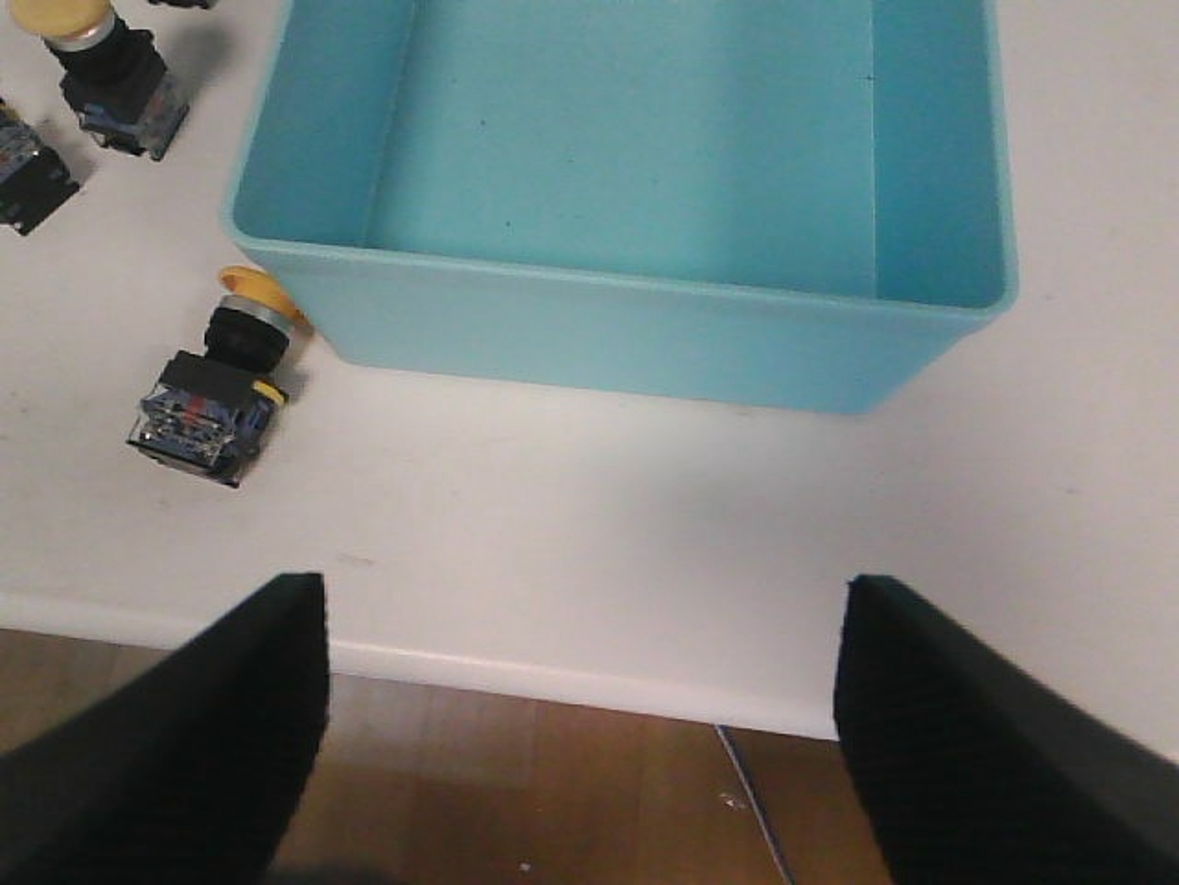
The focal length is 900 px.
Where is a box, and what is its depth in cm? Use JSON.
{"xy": [739, 201], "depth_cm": 39.7}
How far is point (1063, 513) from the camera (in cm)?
35.7
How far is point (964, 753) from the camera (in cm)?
8.6
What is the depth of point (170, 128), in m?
0.412
